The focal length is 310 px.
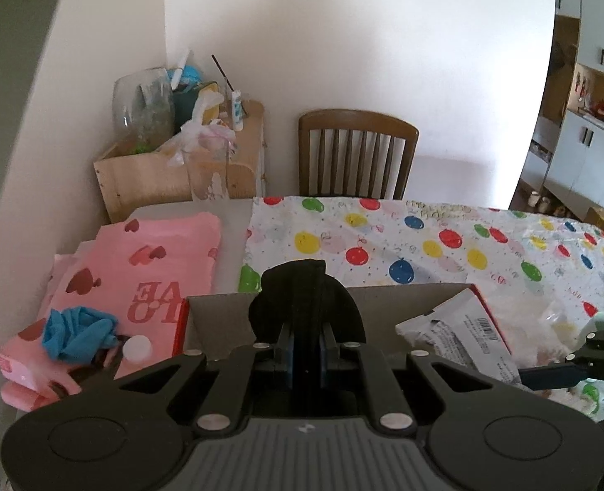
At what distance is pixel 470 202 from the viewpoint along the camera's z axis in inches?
54.34

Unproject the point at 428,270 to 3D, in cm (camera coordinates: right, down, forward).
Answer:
(19.3, 3.7, 45.0)

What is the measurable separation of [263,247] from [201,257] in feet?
0.319

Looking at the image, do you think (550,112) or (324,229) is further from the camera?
(550,112)

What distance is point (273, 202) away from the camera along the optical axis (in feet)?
1.873

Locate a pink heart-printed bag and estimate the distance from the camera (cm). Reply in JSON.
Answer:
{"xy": [142, 270], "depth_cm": 40.6}

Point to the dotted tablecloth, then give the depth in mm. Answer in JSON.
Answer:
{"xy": [433, 237], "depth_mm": 516}

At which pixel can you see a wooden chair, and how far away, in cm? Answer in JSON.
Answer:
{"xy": [356, 154], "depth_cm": 117.3}

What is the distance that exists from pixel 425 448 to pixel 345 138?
3.918 ft

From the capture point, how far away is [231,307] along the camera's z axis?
0.876ft

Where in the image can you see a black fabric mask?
(304, 299)

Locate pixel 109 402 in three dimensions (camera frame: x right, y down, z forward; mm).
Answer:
(-46, 37, 57)

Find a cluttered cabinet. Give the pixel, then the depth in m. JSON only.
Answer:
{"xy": [176, 174], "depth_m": 0.552}

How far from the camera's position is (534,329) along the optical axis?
0.352 meters

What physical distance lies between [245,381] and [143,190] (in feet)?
1.945

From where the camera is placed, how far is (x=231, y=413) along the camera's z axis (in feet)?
0.198

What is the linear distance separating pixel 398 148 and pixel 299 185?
0.425m

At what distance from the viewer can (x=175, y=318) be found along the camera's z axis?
1.127 ft

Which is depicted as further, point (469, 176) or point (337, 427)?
point (469, 176)

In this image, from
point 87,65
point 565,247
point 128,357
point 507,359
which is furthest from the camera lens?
point 565,247

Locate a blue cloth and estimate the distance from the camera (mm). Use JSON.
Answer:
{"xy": [76, 336], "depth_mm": 272}

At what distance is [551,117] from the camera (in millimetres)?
2062

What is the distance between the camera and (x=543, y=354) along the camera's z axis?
0.861 ft
